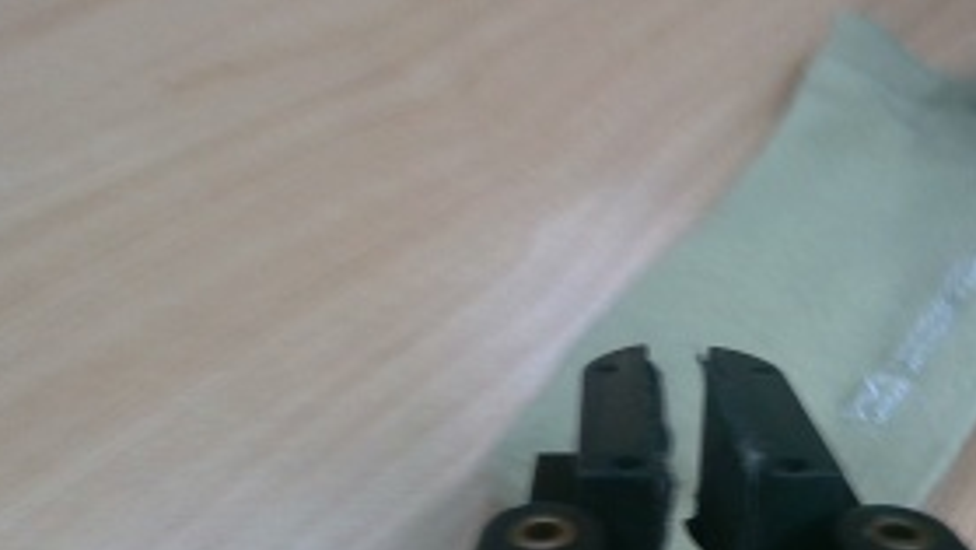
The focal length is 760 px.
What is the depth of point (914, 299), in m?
0.163
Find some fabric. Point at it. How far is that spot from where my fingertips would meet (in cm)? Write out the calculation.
Where the fingertips would meet: pixel (674, 433), depth: about 11.2 cm
Fabric: pixel (869, 267), depth: about 16.7 cm
Forward = object depth - fingertip depth = 16.7 - 11.2 = 5.5 cm
Right of the fingertips: about 4.8 cm
Down from the fingertips: about -3.3 cm
Distance = sqrt(forward^2 + right^2 + down^2) = sqrt(5.5^2 + 4.8^2 + (-3.3)^2) = 8.0 cm
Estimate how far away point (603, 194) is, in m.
0.179
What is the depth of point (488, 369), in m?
0.154
